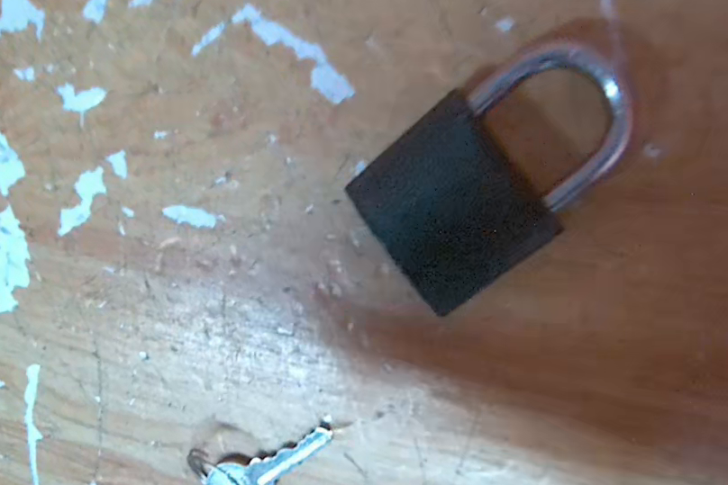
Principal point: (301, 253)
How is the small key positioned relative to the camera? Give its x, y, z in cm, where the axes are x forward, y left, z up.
(15.8, 1.3, -5.8)
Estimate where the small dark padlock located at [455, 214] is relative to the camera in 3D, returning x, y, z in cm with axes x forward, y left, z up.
(11.5, -3.1, 0.6)
